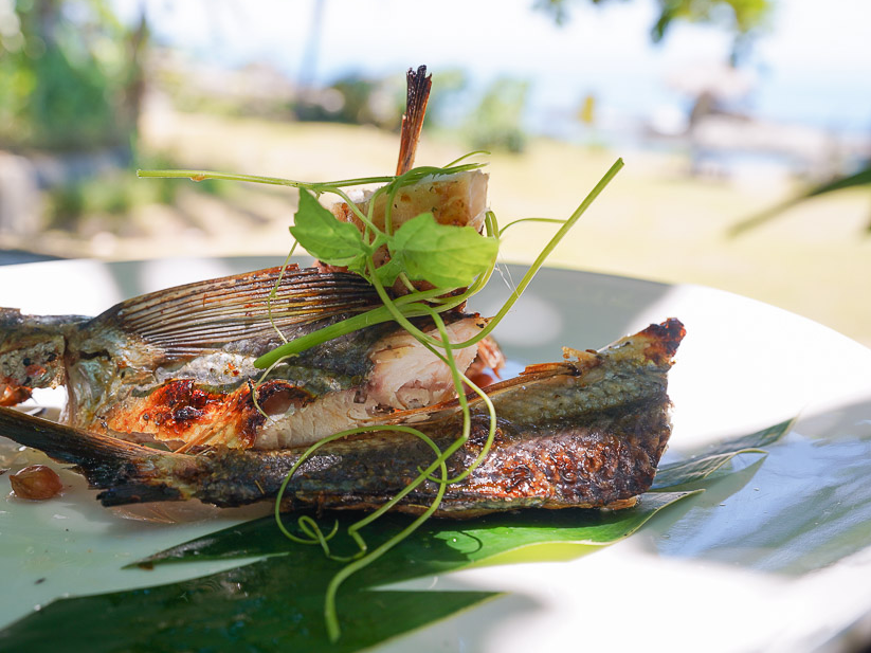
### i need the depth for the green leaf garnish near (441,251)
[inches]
9.4 in

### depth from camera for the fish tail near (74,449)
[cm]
25.8 cm

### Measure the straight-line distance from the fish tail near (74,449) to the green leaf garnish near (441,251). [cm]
10.4 cm

